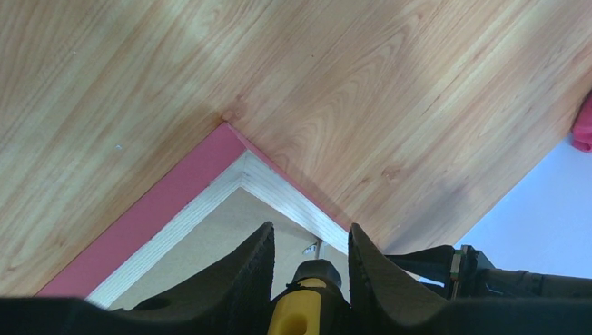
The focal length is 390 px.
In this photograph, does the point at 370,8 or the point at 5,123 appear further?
the point at 370,8

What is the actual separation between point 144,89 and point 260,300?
0.267ft

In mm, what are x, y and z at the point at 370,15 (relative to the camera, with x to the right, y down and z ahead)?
(34, -68, 174)

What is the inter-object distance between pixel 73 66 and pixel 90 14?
1.6 centimetres

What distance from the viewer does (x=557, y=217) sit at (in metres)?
0.61

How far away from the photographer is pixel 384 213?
0.35 meters

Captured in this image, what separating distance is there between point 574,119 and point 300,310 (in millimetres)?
634

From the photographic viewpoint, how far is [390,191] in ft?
1.06

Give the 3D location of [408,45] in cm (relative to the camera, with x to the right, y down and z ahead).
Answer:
(5.9, -6.4, 20.4)

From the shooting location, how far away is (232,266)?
0.10 meters

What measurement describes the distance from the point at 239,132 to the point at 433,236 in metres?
0.42

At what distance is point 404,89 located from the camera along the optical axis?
23.0 cm

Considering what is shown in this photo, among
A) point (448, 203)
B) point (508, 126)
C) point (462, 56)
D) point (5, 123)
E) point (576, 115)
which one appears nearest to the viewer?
point (5, 123)

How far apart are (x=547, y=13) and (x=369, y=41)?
0.592 ft

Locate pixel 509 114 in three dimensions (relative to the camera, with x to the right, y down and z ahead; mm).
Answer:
(213, -52, 372)

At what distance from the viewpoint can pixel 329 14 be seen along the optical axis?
0.16 meters

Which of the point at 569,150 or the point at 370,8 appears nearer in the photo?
the point at 370,8

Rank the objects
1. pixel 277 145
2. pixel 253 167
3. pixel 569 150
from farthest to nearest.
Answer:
pixel 569 150, pixel 277 145, pixel 253 167

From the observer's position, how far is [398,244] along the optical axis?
440 millimetres

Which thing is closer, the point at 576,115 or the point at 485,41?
the point at 485,41

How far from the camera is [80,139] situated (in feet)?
0.44

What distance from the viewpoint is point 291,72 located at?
0.17 metres

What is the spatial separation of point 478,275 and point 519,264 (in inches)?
12.83
